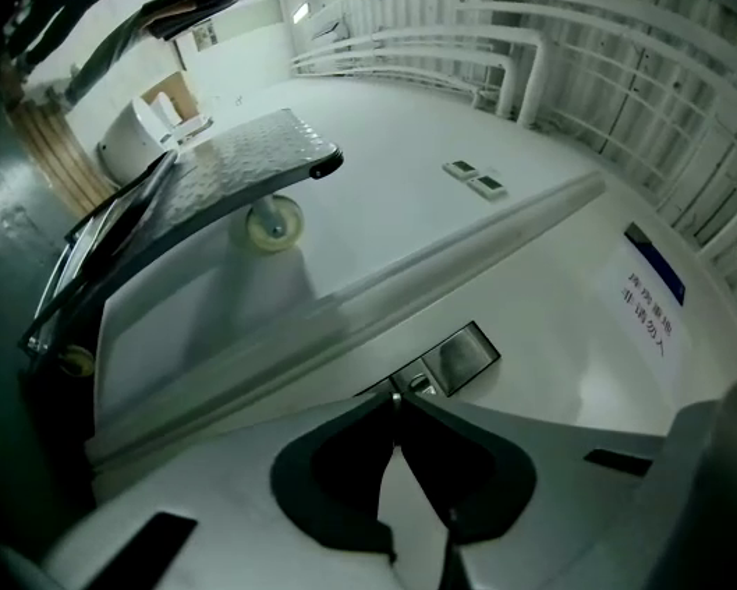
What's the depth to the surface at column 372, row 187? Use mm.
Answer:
approx. 541mm
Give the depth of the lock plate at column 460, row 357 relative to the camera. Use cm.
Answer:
approx. 27.1cm
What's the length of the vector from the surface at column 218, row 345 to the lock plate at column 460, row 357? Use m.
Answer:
approx. 0.439m
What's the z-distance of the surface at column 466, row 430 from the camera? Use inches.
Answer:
approx. 2.4in
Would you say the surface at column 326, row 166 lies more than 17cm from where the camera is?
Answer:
yes
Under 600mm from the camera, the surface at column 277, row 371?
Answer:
yes
